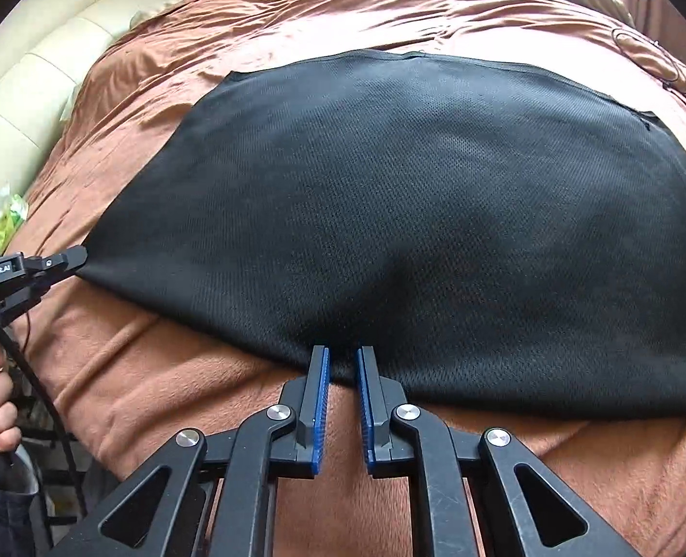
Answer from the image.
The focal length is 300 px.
[request] Would you say the spot at pixel (212, 411) is behind the spot at pixel (465, 113), depth-wise, from the camera's view?
[reply] No
[request] From the viewpoint of this shot, is the spot at pixel (238, 396) under 30cm away?
[reply] Yes
[request] Quick one: depth of the spot at pixel (550, 428)? Measure in cm.
[reply] 10.1cm
[request] distance from camera to the spot at pixel (399, 464)? Measure in cm.
[reply] 6.6cm
